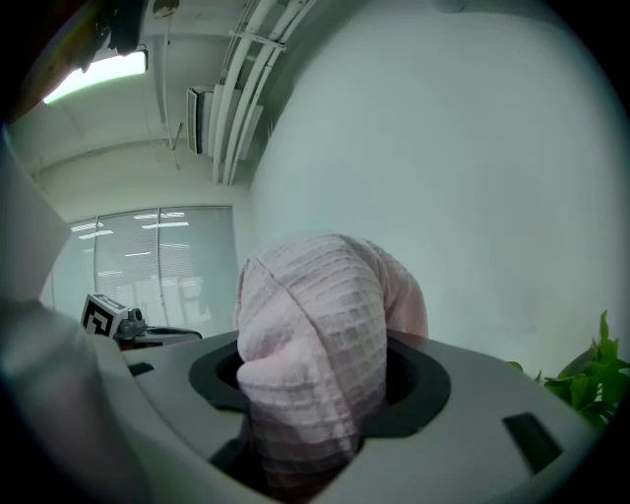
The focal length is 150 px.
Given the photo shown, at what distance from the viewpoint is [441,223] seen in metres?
0.329

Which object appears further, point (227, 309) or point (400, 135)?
point (227, 309)

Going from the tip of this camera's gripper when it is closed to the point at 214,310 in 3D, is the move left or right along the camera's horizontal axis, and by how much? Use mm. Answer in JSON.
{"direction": "left", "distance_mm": 1373}

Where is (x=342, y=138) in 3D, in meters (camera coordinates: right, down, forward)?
(0.114, -0.517, 0.569)

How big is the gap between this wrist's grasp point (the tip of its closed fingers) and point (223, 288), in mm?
2174

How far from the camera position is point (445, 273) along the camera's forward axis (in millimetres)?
331

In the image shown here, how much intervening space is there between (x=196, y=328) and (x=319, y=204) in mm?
2162

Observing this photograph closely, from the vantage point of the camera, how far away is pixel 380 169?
455 mm

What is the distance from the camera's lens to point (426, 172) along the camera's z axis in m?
0.337

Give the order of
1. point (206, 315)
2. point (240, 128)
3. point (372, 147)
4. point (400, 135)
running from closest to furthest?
point (400, 135)
point (372, 147)
point (240, 128)
point (206, 315)

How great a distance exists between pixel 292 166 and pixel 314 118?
0.351 m

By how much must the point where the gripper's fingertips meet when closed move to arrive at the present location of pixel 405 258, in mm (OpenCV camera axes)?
(286, -35, 322)

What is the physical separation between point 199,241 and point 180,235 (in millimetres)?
280

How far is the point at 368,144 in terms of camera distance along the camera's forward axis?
1.544ft

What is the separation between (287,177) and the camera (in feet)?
3.375

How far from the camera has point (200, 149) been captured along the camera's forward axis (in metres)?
1.368

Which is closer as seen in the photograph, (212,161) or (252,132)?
(252,132)

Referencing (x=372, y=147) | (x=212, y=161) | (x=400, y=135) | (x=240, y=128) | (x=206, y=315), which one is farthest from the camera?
(x=212, y=161)

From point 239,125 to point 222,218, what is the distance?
1.289 m

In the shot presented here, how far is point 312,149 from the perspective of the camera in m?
0.748

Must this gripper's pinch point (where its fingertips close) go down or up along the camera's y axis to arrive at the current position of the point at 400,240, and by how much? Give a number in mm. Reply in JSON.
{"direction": "up", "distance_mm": 91}

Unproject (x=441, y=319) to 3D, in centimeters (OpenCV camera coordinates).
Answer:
(36.5, 19.6, 33.7)

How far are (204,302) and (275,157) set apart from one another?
1.956 metres

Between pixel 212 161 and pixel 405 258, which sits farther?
pixel 212 161

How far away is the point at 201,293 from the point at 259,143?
7.165 feet

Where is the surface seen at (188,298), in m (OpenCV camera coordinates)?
(-1.673, 0.602, 1.532)

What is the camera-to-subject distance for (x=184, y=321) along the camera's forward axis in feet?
4.724
